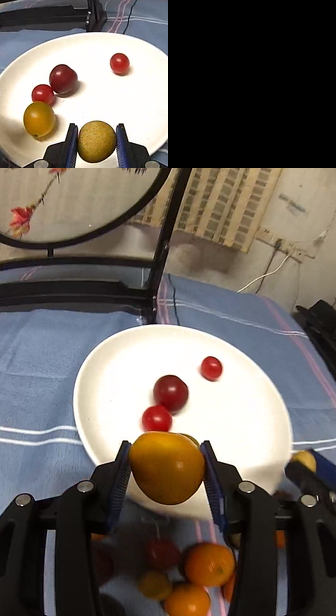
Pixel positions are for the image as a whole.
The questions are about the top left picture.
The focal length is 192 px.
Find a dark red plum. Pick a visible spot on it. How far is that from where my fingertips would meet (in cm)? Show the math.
Where the fingertips would meet: pixel (98, 133), depth ≈ 12.9 cm
Dark red plum: pixel (62, 78), depth ≈ 24.5 cm
Ahead = object depth - fingertip depth = 24.5 - 12.9 = 11.6 cm
Right of the fingertips ≈ -4.5 cm
Down from the fingertips ≈ -3.9 cm
Distance = √(ahead² + right² + down²) = √(11.6² + (-4.5)² + (-3.9)²) = 13.0 cm
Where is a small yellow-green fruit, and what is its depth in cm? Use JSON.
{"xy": [97, 141], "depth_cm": 10.9}
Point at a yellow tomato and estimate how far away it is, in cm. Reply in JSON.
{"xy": [39, 119], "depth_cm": 19.5}
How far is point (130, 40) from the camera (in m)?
0.31
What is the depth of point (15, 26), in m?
0.49
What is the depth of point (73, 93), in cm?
26.6
